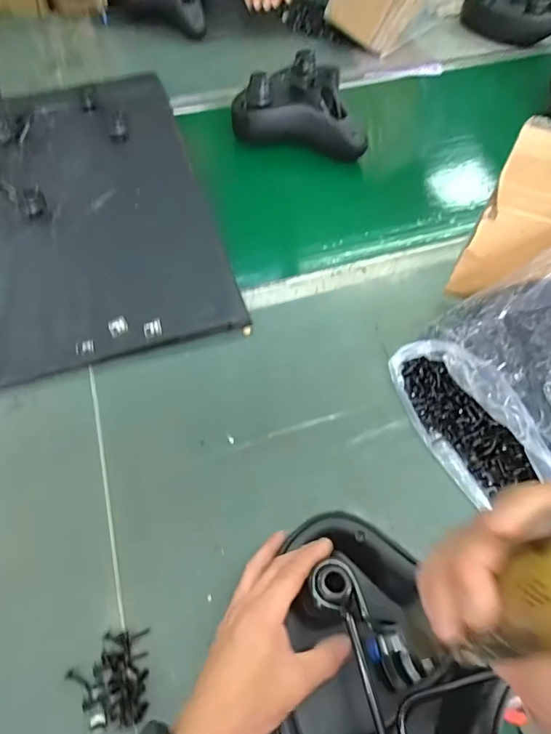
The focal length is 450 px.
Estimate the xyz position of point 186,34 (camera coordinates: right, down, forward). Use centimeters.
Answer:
(-21.3, -79.7, 107.9)

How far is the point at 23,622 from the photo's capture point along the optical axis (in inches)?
17.01

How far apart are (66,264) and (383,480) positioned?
0.520 m

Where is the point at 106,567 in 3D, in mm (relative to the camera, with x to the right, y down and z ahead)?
(-172, 204, 457)

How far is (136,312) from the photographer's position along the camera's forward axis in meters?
0.602

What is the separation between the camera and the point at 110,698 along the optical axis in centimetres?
39.4

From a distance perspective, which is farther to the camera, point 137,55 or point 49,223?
point 137,55

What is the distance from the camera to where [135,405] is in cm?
54.3

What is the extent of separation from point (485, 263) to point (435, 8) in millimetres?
909

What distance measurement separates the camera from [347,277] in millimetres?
665

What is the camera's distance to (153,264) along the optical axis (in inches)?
25.13

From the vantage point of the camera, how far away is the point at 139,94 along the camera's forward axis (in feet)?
2.869

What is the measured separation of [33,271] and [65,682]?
506 mm

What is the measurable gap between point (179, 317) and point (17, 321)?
216 mm

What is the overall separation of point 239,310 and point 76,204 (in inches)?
13.93

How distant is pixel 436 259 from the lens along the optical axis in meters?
0.671

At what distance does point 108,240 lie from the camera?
0.668 m

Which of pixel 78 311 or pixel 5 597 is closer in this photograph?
pixel 5 597

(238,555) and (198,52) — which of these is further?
(198,52)

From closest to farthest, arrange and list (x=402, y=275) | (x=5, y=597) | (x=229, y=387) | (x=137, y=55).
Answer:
1. (x=5, y=597)
2. (x=229, y=387)
3. (x=402, y=275)
4. (x=137, y=55)

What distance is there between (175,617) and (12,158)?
2.570 feet

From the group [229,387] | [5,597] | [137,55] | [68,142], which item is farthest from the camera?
[137,55]

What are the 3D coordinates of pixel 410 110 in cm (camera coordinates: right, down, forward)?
(33.8, -64.5, 112.9)
